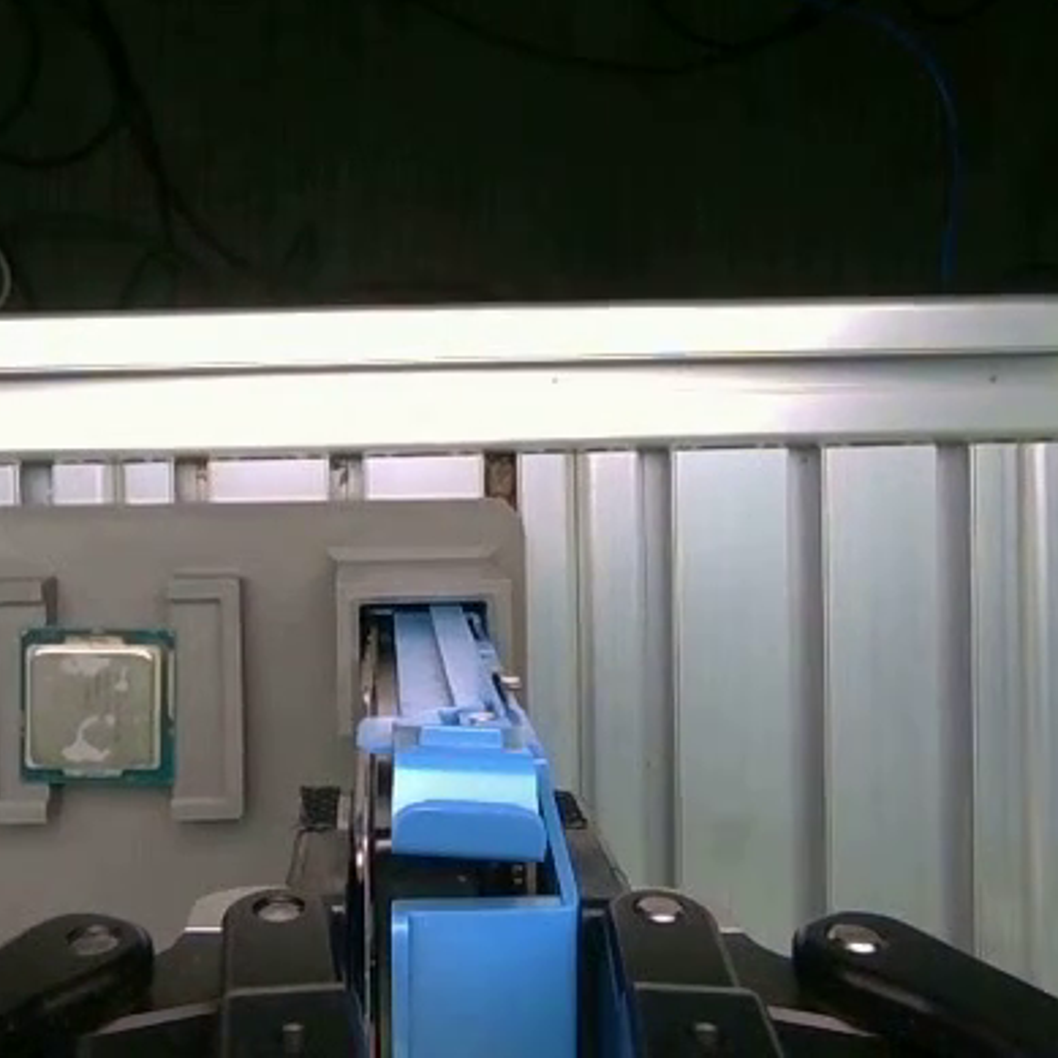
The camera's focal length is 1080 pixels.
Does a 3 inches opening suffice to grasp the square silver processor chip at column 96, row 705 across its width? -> Yes
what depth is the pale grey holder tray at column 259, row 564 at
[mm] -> 270 millimeters
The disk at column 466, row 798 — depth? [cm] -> 12.7 centimeters
